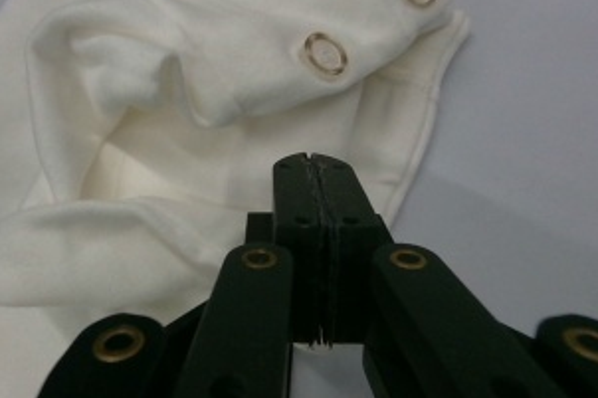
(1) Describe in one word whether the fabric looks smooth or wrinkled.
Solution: Wrinkled
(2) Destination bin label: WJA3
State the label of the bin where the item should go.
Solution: The item should go in the bin labelled WJA3.
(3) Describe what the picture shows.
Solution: A black gripper with closed jaws is positioned in front of a crumpled off-white garment with round snap buttons, lying on a pale surface.
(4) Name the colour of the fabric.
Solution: Off-white
